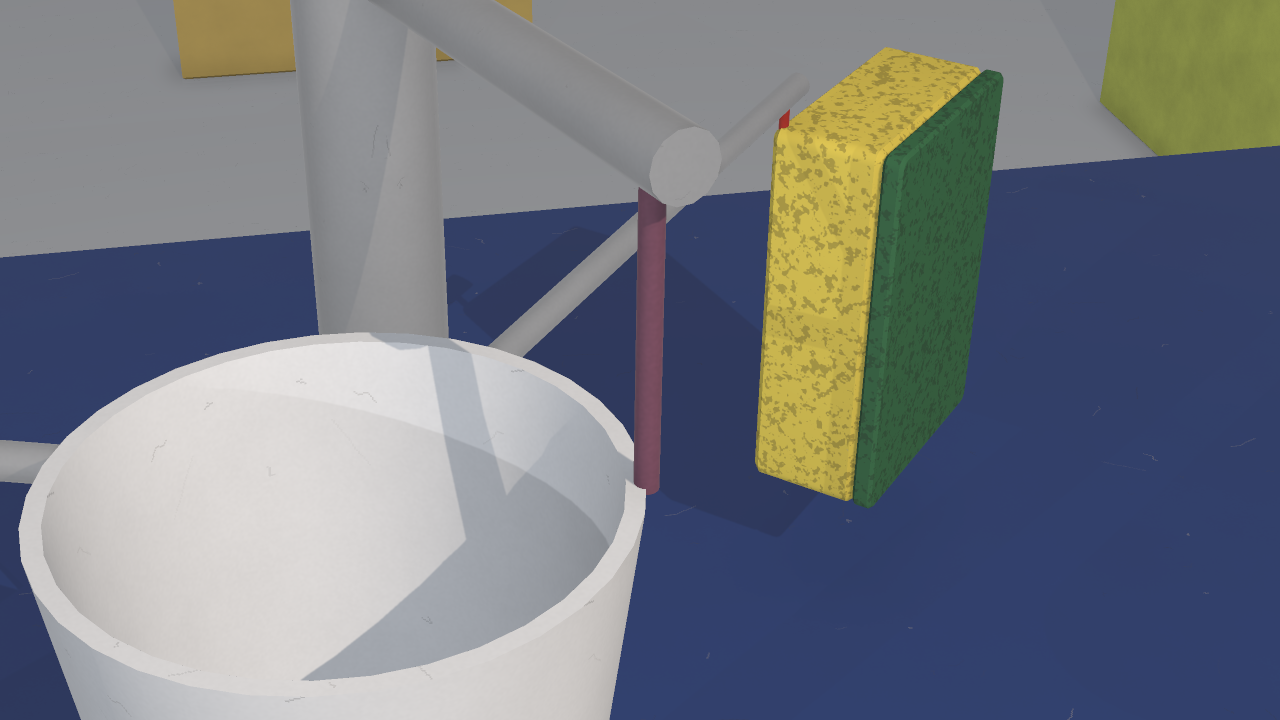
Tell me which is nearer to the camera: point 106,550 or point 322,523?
point 106,550

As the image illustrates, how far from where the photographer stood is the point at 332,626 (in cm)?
32.3

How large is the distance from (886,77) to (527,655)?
32.6cm

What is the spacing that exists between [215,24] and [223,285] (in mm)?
2009

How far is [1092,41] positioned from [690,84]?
2.143 ft

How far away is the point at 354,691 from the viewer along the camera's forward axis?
0.756 ft

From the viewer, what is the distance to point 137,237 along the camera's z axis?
2.25 metres

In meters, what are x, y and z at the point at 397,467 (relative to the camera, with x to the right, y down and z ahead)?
(-0.041, 0.018, 0.312)

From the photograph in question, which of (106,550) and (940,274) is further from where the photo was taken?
(940,274)

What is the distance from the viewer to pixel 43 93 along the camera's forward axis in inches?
103.20

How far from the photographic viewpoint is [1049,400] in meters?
0.67

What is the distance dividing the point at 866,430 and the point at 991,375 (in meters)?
0.17

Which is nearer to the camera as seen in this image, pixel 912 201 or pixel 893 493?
pixel 912 201

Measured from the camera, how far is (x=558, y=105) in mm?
251

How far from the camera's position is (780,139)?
1.641 ft

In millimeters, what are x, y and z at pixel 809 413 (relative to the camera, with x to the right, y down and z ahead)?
(49, 16, 537)

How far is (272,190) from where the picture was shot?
7.774ft
